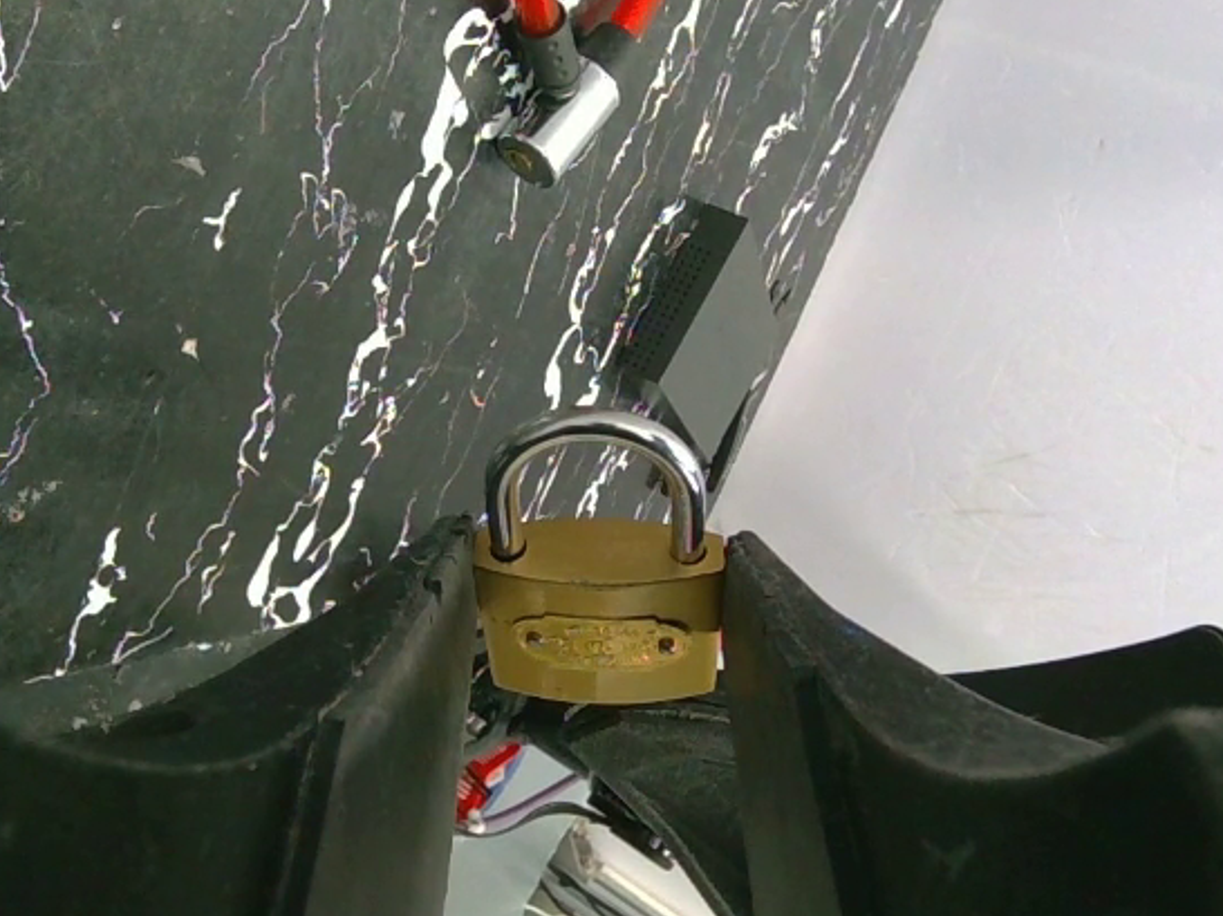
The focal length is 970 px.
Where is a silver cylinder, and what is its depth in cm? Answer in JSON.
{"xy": [554, 137], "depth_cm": 31.9}
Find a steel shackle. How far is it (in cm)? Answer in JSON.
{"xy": [579, 424], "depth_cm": 12.9}
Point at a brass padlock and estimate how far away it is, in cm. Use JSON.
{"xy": [599, 592], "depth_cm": 14.0}
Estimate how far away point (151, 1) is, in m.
0.200
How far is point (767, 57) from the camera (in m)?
0.496
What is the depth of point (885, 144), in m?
0.795
